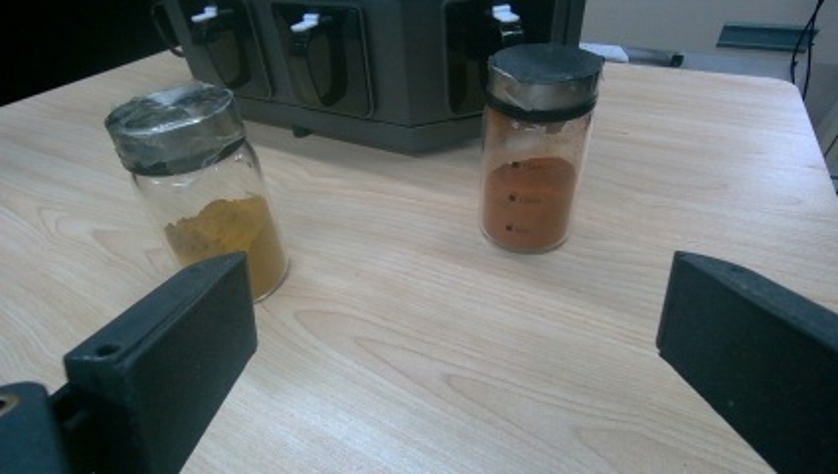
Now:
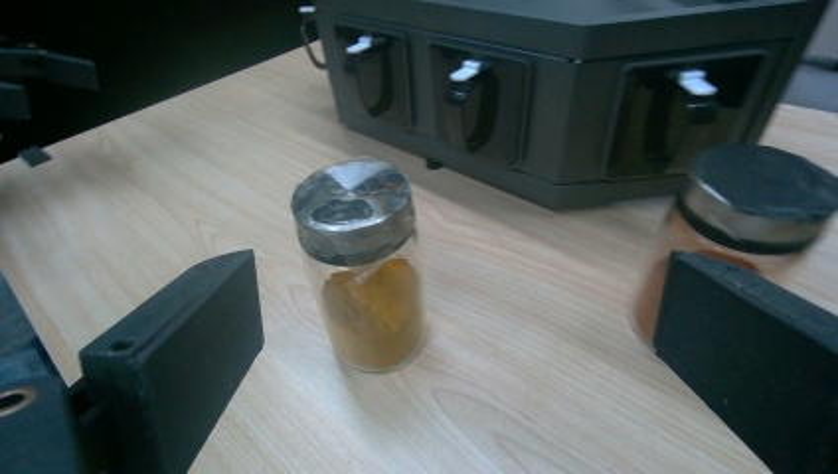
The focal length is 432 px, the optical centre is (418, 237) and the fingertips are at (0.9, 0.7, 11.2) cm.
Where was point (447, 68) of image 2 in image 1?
[289, 24]
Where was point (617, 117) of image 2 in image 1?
[451, 55]
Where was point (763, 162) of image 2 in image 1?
[544, 52]
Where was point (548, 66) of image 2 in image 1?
[377, 7]
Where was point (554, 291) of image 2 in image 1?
[415, 216]
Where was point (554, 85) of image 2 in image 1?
[386, 27]
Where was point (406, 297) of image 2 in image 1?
[255, 224]
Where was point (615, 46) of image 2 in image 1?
out of view
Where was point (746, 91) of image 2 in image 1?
[550, 23]
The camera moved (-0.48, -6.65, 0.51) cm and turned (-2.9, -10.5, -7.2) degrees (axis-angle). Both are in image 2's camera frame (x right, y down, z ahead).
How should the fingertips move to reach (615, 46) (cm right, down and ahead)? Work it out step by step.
Same point in image 1: out of view, so can't triangulate
Estimated depth ≈ 24.2 cm
Right of the camera ≈ 11.2 cm
Down from the camera ≈ -10.8 cm
From the fingertips = (right, down, depth) - fingertips = (11.2, -10.8, 24.2) - (0.9, 0.7, 11.2) = (10.3, -11.5, 13.0) cm
If I closed now, would that point be between the fingertips? no
